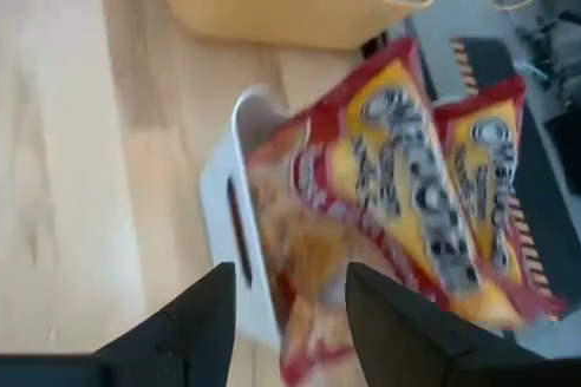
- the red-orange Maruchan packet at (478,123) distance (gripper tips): 207 millimetres.
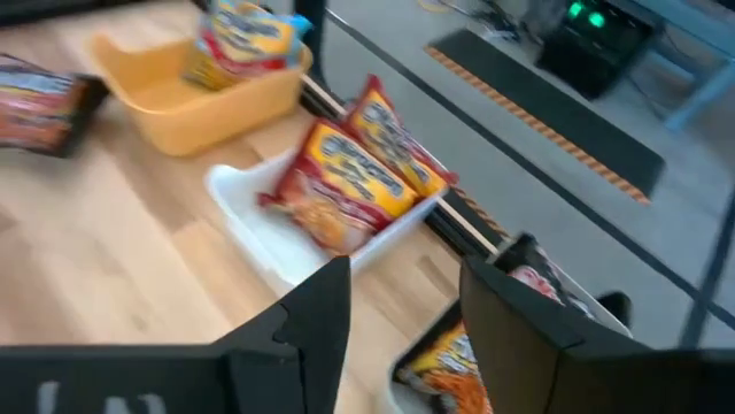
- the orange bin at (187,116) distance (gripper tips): 337 millimetres.
